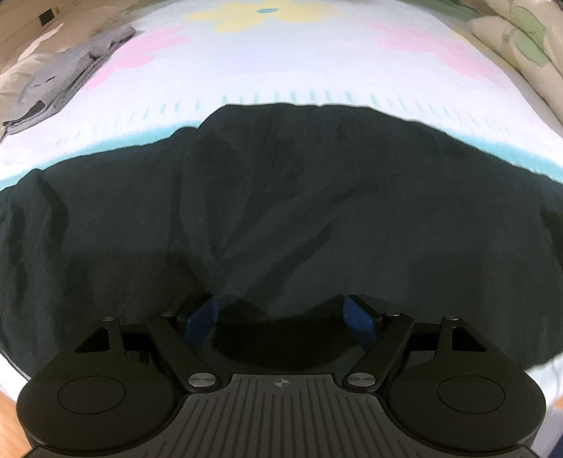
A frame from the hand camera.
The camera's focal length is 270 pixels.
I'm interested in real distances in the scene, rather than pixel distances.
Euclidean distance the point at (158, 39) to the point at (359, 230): 548mm
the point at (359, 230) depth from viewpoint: 171mm
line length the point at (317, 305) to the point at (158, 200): 134mm
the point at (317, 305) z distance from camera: 150mm
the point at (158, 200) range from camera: 188mm
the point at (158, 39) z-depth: 414mm
